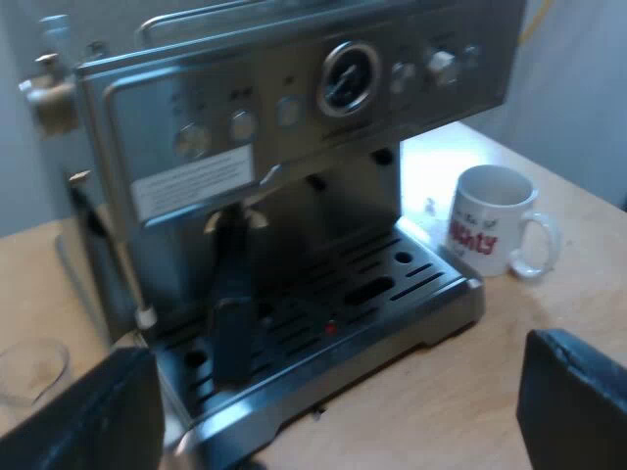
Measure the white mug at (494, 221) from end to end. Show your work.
Physical size ≈ 10.5 cm
Edges: (451, 215), (559, 230)
Apparent size = √((559 - 451)² + (230 - 215)²) = 109 px
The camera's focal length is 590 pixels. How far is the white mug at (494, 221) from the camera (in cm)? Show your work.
Distance from the camera = focal length · physical size / apparent size = 590 · 10.5 / 109 = 56.8 cm
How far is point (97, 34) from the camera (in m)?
0.30
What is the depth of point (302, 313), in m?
0.52
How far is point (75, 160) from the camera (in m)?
0.35
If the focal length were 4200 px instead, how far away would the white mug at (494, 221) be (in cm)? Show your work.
Distance from the camera = focal length · physical size / apparent size = 4200 · 10.5 / 109 = 404.6 cm
